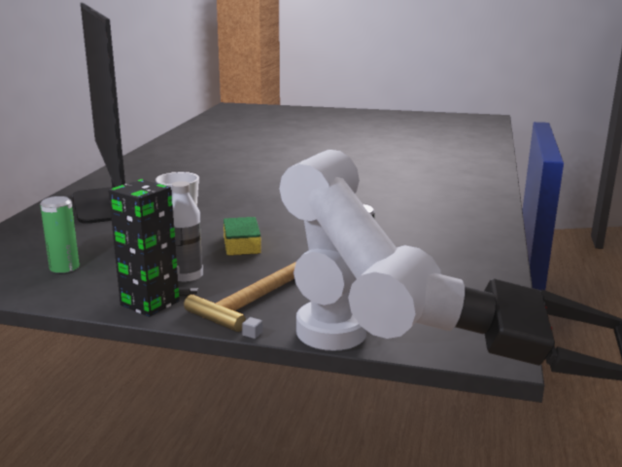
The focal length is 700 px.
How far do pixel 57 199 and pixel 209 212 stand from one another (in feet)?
1.329

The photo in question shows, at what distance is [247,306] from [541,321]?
495mm

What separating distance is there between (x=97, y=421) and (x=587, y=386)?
1.747 m

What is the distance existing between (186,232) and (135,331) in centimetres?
20.5

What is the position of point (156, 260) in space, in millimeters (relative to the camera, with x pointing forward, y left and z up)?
(1087, 242, -42)

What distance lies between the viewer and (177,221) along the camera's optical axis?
118.4 centimetres

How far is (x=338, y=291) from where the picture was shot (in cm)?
97.3

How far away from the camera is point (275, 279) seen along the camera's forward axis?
3.890 ft

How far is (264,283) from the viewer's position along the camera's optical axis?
1167 millimetres

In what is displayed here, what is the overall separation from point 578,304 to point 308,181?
0.371 metres

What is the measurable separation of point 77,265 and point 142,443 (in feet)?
3.828

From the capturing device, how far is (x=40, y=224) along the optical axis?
1484 millimetres

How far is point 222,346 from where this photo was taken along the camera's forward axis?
3.422ft

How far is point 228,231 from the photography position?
134.5cm

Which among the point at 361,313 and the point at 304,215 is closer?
the point at 361,313

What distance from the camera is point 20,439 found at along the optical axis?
7.366 feet

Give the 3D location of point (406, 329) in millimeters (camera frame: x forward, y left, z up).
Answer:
(774, -105, -105)

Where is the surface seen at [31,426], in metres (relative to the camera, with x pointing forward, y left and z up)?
(2.307, 0.942, -0.651)

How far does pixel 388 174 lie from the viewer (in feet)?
6.039
